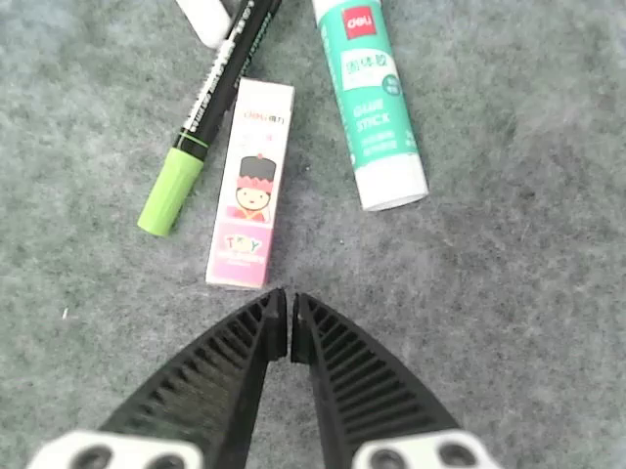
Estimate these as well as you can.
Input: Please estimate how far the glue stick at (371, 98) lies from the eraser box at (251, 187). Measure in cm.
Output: My estimate is 4.2 centimeters.
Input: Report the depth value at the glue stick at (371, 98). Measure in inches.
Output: The glue stick at (371, 98) sits about 4.9 inches away.
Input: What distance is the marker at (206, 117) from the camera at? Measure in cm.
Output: 12.8 centimeters from the camera.
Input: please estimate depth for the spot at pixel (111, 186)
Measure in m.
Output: About 0.133 meters from the camera.
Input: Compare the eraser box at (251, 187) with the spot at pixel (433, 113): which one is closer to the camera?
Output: The eraser box at (251, 187), I think.
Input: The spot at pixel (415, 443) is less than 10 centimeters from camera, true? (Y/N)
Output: Y
